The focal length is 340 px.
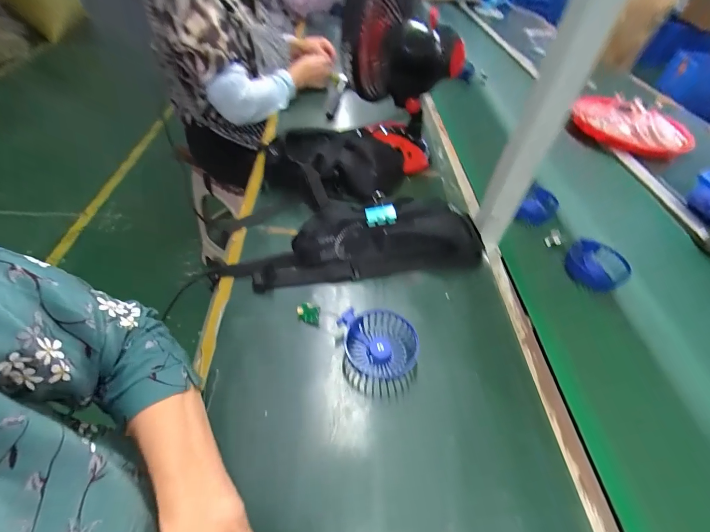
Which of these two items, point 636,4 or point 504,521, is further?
point 636,4

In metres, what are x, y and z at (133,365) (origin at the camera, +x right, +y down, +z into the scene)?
(-0.197, 0.088, 0.306)

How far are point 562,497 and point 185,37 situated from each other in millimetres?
996

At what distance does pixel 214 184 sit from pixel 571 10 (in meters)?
0.998

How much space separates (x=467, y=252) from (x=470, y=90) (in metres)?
0.879

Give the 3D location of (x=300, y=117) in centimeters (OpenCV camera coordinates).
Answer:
(-13.8, -37.3, 86.4)

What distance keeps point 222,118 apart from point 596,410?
1052 millimetres

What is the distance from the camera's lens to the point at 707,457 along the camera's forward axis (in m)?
0.576

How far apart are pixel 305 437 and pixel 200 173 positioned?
0.967 metres

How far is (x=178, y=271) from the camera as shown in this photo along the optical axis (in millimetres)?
1578

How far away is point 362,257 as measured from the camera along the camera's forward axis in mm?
514

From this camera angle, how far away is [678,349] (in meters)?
0.602

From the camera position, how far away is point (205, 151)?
3.208ft

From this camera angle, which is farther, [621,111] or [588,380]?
[621,111]

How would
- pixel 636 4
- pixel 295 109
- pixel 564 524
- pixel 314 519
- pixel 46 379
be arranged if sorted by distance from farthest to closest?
pixel 636 4 > pixel 295 109 > pixel 314 519 > pixel 564 524 > pixel 46 379

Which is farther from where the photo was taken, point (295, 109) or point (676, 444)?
point (295, 109)

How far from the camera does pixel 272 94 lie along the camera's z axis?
0.870 metres

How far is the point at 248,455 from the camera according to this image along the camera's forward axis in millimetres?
385

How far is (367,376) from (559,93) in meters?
0.394

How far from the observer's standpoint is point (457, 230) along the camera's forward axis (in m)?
0.520

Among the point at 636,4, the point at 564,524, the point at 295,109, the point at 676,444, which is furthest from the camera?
the point at 636,4

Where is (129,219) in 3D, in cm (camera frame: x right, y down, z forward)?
(-101.6, -20.8, 155.4)

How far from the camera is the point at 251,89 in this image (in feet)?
2.765
